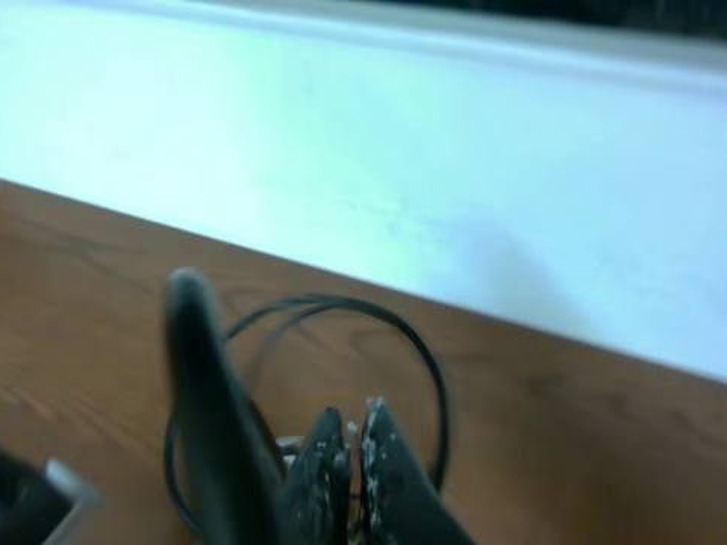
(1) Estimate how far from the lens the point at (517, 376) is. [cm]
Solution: It's 64.0 centimeters away.
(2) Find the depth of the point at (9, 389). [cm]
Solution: 60.3 centimeters.
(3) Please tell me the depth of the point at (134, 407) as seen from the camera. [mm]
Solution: 593 millimeters, roughly.
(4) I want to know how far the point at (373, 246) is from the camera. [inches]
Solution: Its depth is about 27.7 inches.
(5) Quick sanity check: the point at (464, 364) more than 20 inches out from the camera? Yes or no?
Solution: Yes.
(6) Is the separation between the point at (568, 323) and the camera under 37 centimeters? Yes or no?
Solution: No.
